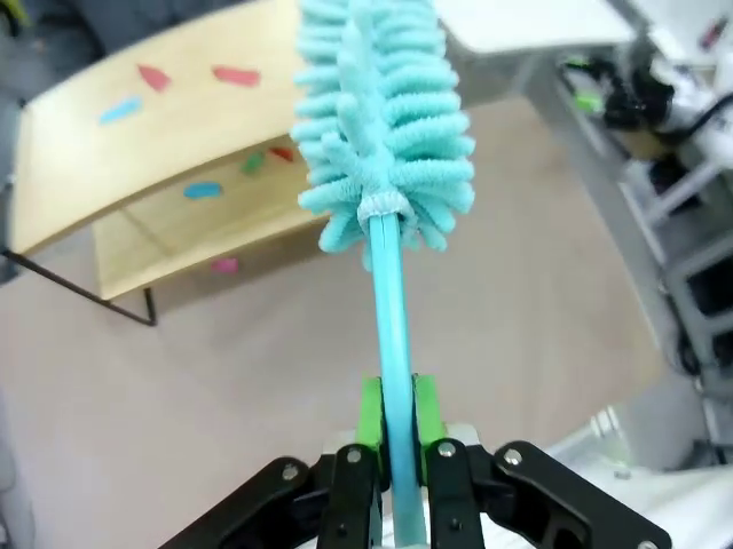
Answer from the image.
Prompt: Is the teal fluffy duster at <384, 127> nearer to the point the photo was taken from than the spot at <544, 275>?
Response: yes

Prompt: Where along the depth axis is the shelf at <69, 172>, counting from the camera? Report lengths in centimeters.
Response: 31.0cm

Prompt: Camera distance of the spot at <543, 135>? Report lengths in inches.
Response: 29.5in

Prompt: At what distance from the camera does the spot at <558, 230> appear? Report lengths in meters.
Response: 0.691m

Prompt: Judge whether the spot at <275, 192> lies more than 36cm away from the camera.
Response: yes

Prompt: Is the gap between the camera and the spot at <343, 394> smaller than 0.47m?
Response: no

